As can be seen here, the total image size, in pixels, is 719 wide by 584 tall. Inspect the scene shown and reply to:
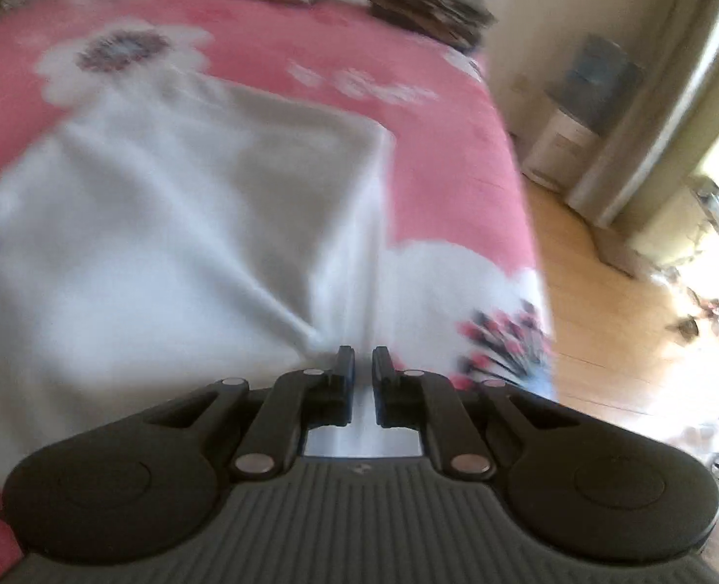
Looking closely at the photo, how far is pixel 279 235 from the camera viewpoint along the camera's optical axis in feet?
0.535

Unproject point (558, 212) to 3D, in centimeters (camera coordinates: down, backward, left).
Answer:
(-31.5, -131.7, -81.2)

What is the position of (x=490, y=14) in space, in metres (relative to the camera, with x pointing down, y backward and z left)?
(-0.548, -0.540, -0.262)

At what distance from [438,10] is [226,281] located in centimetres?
71.5

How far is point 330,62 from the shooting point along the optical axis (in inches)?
15.98

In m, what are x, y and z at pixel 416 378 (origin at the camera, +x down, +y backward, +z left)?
(0.024, -0.099, -0.016)

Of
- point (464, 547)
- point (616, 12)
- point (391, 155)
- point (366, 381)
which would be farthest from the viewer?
point (616, 12)

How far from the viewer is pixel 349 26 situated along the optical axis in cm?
56.5

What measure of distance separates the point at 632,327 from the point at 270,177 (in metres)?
1.327

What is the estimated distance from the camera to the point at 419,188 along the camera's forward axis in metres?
0.264

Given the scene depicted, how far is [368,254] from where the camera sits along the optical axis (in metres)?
0.171

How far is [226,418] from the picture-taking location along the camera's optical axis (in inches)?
2.85

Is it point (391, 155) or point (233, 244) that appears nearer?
point (233, 244)

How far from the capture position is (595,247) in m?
1.236

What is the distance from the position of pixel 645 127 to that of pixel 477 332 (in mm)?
1524

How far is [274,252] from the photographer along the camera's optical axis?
0.158m

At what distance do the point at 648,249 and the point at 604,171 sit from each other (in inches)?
18.53

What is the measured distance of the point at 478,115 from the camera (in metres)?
0.383

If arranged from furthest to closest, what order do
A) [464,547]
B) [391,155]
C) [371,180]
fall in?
[391,155]
[371,180]
[464,547]

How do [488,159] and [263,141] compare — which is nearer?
[263,141]

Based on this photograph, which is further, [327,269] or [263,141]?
[263,141]

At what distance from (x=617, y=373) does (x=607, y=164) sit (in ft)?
2.976

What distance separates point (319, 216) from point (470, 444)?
0.430 feet
